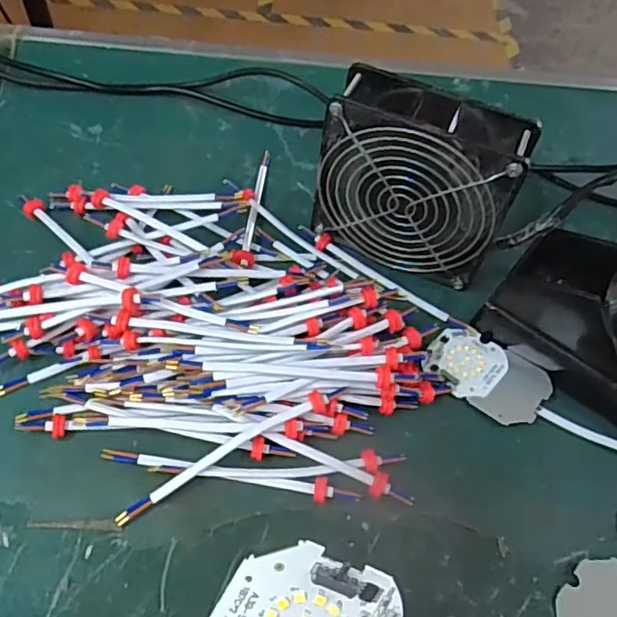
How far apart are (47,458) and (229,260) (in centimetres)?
15.9

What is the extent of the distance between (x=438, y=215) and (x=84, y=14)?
195.1 cm

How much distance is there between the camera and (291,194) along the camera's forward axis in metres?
0.453

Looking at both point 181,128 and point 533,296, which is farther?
point 181,128

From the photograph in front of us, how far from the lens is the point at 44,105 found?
48.3 centimetres

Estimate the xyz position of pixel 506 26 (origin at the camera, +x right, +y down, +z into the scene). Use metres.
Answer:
(0.660, -0.941, 1.947)

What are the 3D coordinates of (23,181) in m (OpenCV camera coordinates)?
(-0.212, -0.095, 0.434)

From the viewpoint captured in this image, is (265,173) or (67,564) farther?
(265,173)

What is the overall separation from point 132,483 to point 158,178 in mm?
235

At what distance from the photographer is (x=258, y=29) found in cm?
185.0

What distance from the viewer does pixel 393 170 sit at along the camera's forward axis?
352 mm

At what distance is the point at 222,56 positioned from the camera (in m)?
0.535

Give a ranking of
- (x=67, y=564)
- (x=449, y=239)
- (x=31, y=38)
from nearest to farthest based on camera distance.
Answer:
(x=67, y=564), (x=449, y=239), (x=31, y=38)

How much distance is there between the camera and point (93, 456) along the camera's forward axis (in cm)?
32.3

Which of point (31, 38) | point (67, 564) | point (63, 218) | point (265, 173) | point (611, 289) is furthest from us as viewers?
point (31, 38)

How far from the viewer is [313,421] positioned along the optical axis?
0.335 meters

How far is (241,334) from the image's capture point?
1.123ft

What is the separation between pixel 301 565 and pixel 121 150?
1.280 feet

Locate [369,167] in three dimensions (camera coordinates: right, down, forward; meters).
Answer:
(0.037, -0.086, 0.357)

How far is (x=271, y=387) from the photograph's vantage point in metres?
0.330

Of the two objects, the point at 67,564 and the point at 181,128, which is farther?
the point at 181,128

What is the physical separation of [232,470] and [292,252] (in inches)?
6.32

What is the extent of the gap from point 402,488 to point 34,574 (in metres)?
0.197
